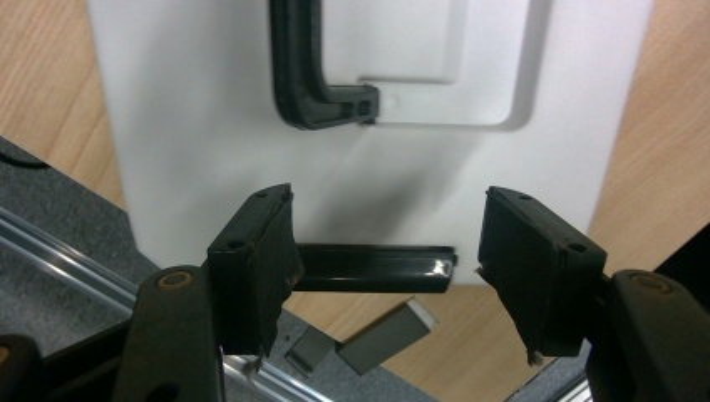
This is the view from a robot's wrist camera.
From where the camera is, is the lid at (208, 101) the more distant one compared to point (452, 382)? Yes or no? no
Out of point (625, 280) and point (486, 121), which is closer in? point (625, 280)
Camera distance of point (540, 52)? approximately 11.8 cm
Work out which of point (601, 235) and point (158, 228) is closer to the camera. point (158, 228)
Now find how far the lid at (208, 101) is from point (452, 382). approximately 18.0 cm
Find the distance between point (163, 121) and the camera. approximately 12.2 cm
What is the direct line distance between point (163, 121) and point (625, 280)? approximately 13.4 cm
